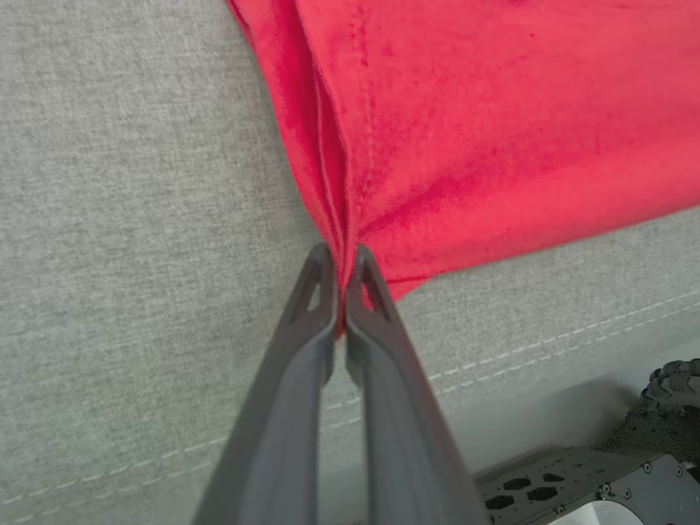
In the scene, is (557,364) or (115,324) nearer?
(115,324)

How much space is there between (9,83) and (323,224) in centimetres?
8.9

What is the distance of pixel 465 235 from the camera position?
5.21 inches

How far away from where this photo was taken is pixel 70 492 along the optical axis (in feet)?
0.34

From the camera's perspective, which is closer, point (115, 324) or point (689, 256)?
point (115, 324)

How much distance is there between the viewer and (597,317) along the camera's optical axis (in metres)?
0.15

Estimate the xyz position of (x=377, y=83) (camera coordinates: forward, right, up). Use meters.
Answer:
(0.122, 0.008, 0.053)

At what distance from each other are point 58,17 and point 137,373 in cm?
9.7

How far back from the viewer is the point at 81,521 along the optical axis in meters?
0.10

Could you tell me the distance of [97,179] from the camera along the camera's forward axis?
10.5cm

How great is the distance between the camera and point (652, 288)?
16.0 centimetres

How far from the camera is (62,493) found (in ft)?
0.33

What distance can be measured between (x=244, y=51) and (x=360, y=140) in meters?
0.04

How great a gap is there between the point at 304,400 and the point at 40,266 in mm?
79

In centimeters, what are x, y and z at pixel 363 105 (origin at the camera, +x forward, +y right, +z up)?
(12.0, 0.4, 4.5)

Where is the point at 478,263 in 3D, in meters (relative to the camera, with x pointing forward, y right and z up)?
(0.137, 0.040, 0.000)

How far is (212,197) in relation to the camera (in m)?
0.11

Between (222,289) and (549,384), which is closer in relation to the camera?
(222,289)

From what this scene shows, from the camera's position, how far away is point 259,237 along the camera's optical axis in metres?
0.12

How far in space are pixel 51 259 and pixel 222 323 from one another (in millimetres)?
45

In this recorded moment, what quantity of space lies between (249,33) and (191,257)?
0.07m
